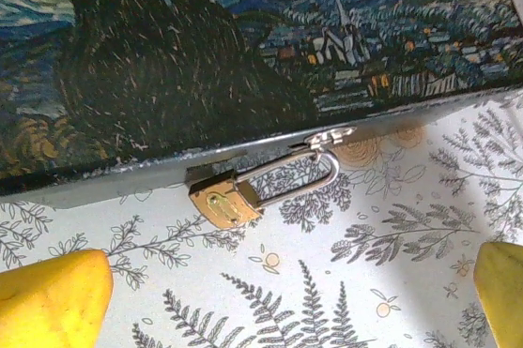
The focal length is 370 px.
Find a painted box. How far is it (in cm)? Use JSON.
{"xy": [165, 38], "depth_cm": 12.6}
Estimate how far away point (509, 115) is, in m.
0.284
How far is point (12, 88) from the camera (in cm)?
10.7
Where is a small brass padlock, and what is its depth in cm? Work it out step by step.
Position in the image: (228, 201)
Edges: (200, 211), (336, 159)
Size in the image = sqrt((336 - 200)^2 + (211 - 159)^2) = 146 px
Actual size: about 7.2 cm
Distance = focal length * actual size / size in the image = 370 * 7.2 / 146 = 18.2 cm
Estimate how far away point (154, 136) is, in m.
0.116
